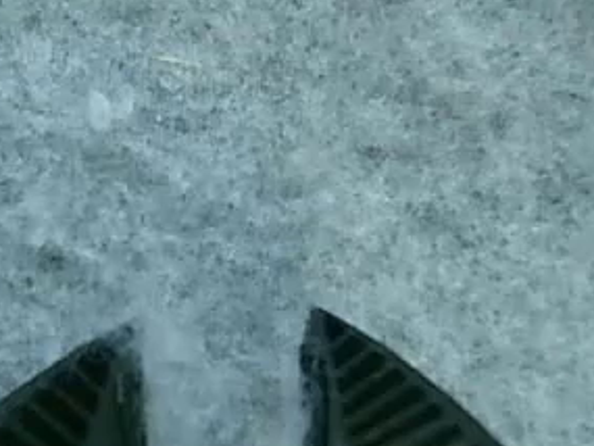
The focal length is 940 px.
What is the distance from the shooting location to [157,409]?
12.9 cm

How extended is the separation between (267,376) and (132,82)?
4.5 centimetres

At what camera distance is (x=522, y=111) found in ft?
0.440

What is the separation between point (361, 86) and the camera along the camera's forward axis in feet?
0.436

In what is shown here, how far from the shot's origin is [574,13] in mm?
135

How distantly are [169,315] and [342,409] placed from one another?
0.034 m

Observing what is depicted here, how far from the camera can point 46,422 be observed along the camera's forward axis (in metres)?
0.107

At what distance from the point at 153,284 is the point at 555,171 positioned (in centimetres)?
5.8

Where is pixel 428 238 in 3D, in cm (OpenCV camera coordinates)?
(1.8, 0.2, 13.3)

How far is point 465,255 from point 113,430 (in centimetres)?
5.3

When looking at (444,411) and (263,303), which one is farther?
(263,303)

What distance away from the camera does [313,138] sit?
0.132 meters

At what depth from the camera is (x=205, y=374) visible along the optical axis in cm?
13.0

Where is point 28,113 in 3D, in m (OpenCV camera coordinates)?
(-0.038, -0.015, 0.130)

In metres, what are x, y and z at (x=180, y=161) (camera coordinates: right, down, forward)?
(-0.016, -0.009, 0.131)

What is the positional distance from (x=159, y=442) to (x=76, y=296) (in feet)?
0.076

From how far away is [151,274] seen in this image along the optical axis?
13.0 cm

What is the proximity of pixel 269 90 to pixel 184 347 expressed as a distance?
0.124ft

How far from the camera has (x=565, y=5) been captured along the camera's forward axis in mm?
135

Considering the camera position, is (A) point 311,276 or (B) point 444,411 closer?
(B) point 444,411

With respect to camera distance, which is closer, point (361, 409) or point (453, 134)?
point (361, 409)
